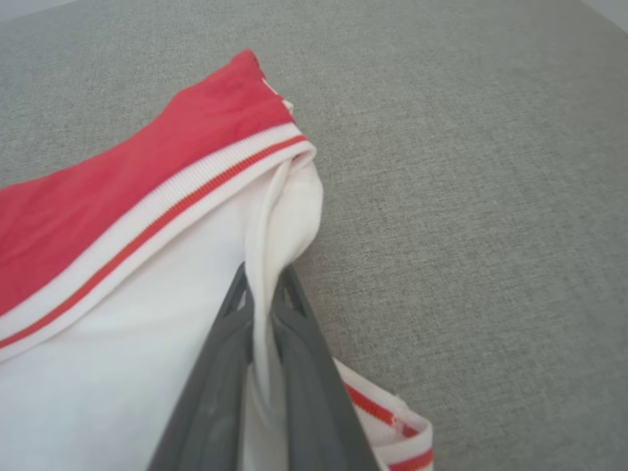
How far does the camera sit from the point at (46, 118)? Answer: ~6.2 in.
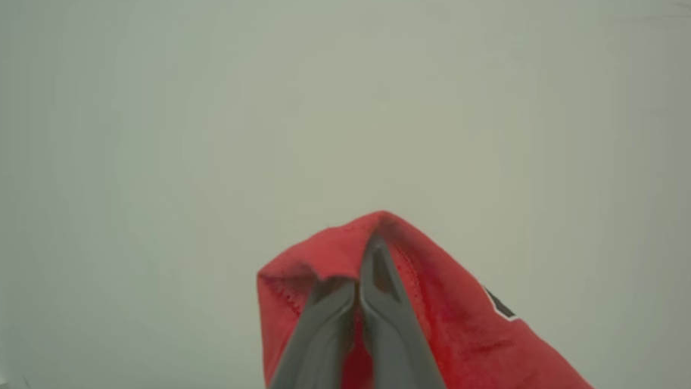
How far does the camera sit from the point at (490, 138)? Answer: ~19.0 in.
